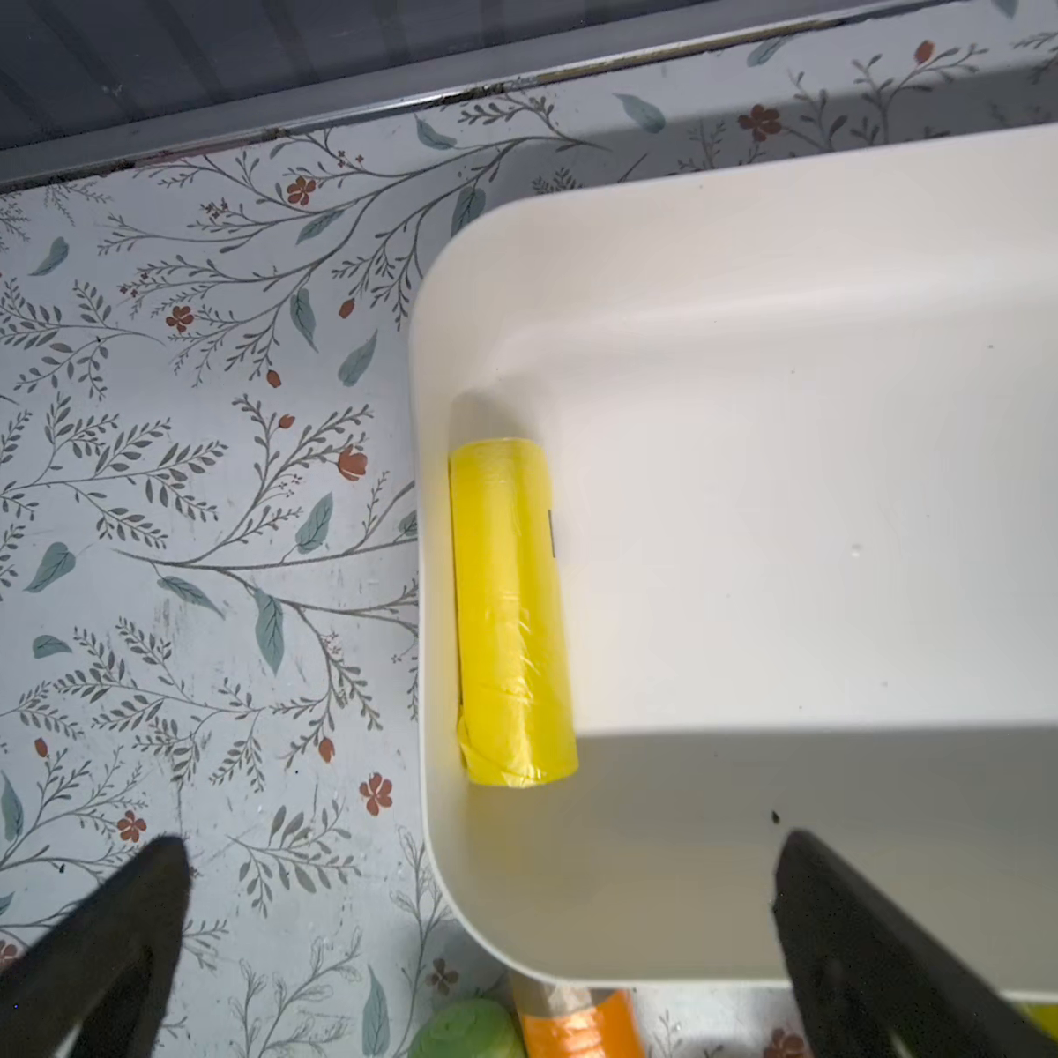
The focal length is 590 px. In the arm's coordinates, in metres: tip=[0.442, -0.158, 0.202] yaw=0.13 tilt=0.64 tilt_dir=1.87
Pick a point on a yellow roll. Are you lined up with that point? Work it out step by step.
Yellow roll: at (516, 699)
Spot straight below the gripper: (520, 730)
Error right in the picture ≈ -0.002 m
Error up in the picture ≈ 0.010 m
Picture right, in the arm's axes = (cos(yaw), sin(yaw)) = (cos(0.13), sin(0.13)) = (0.992, 0.130)
Picture up, in the arm's axes = (-sin(yaw), cos(yaw)) = (-0.130, 0.992)
Move = error right * picture right + error up * picture up = -0.002 * (0.992, 0.130) + 0.010 * (-0.130, 0.992) = (-0.003, 0.010) m
Goal = tip + move = (0.442, -0.158) + (-0.003, 0.010) = (0.439, -0.148) m
Length of the move = sqrt((-0.003)^2 + 0.010^2) = 0.010 m
Lined up (within 0.02 m)? 0.010 < 0.02, so yes
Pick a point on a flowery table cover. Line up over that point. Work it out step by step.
Flowery table cover: at (145, 659)
Spot straight below the gripper: (520, 730)
Error right in the picture ≈ -0.194 m
Error up in the picture ≈ 0.022 m
Picture right, in the arm's axes = (cos(yaw), sin(yaw)) = (cos(0.13), sin(0.13)) = (0.992, 0.130)
Picture up, in the arm's axes = (-sin(yaw), cos(yaw)) = (-0.130, 0.992)
Move = error right * picture right + error up * picture up = -0.194 * (0.992, 0.130) + 0.022 * (-0.130, 0.992) = (-0.195, -0.003) m
Goal = tip + move = (0.442, -0.158) + (-0.195, -0.003) = (0.247, -0.161) m
Length of the move = sqrt((-0.195)^2 + (-0.003)^2) = 0.195 m
Lined up before moving (within 0.02 m)? 0.195 >= 0.02, so no
